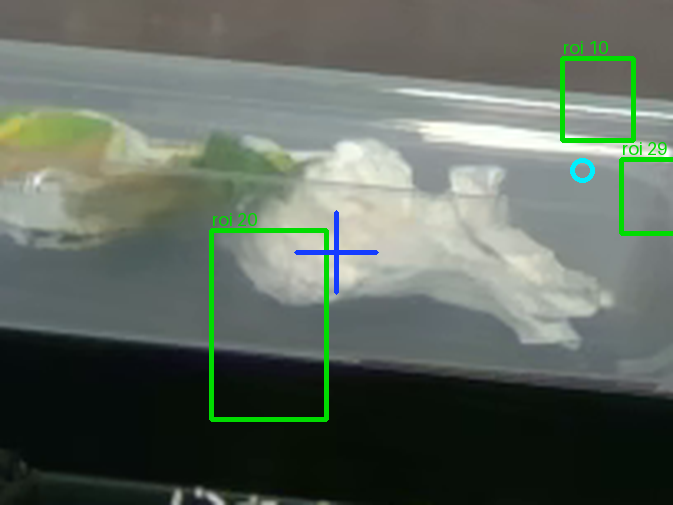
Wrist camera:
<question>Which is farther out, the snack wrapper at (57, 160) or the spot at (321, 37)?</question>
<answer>the spot at (321, 37)</answer>
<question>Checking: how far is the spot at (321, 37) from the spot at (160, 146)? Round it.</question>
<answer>It comes to 5 in.</answer>
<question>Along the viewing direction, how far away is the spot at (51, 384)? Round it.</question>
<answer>Close to 11 in.</answer>
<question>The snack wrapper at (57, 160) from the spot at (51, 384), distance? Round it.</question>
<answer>Roughly 2 in.</answer>
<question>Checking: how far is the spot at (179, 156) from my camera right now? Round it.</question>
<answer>Around 11 in.</answer>
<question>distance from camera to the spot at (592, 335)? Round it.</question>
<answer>The depth is 11 in.</answer>
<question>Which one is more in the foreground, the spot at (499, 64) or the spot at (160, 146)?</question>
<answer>The spot at (160, 146) is closer.</answer>
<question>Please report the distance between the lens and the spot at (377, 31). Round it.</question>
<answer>Roughly 15 in.</answer>
